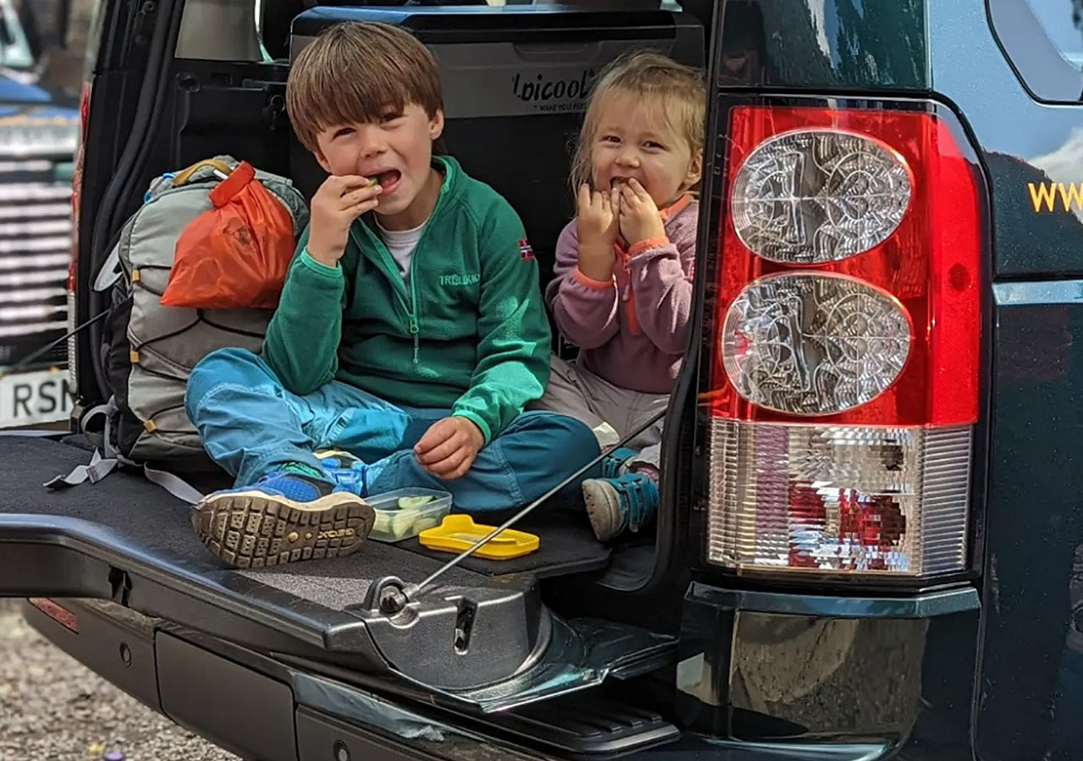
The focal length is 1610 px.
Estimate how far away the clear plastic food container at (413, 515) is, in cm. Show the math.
Endpoints: (374, 521), (452, 505)
True size ≈ 12.8 cm
Size in pixels = √((452 − 374)² + (521 − 505)²) = 80 px
Depth = focal length × true size / size in pixels = 1610 × 12.8 / 80 = 257.6 cm
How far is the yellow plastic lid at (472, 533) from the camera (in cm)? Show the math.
Endpoints: (422, 531), (537, 550)
True size ≈ 17.6 cm
Size in pixels = √((537 − 422)² + (550 − 531)²) = 117 px
Depth = focal length × true size / size in pixels = 1610 × 17.6 / 117 = 242.2 cm
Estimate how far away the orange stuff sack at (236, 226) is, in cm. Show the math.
Endpoints: (242, 161), (242, 309)
True size ≈ 28.6 cm
Size in pixels = 309 − 161 = 148 px
Depth = focal length × true size / size in pixels = 1610 × 28.6 / 148 = 311.1 cm
